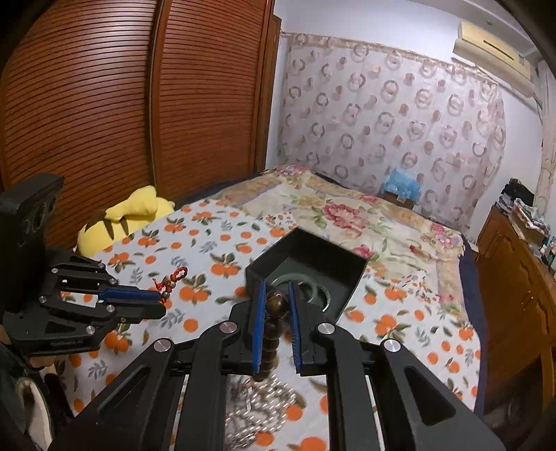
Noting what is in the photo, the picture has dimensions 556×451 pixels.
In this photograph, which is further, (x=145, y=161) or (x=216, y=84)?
(x=216, y=84)

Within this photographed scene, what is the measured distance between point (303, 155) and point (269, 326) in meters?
2.286

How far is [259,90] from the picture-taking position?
3.650 feet

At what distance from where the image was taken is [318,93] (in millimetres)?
1770

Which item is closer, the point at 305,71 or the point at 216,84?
the point at 216,84

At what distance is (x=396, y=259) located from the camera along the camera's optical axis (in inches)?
32.86

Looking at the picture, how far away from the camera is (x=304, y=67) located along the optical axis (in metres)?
1.684

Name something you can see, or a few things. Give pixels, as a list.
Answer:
- pale green bangle [306,288]

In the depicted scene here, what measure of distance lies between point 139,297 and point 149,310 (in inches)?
0.55

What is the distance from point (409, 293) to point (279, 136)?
7.461 feet

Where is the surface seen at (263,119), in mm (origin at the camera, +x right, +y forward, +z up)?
(-95, 1321, 786)

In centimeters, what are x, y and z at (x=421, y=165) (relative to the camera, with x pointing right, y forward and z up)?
(133.8, 158.2, 63.9)

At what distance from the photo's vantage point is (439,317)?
0.868 ft

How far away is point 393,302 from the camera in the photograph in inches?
11.65

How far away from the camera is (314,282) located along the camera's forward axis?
0.297 meters

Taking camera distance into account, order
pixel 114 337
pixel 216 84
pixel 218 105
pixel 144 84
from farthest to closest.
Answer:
pixel 218 105 → pixel 216 84 → pixel 144 84 → pixel 114 337

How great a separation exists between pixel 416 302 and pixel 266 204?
872 millimetres

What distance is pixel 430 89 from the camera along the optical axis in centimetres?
117.9
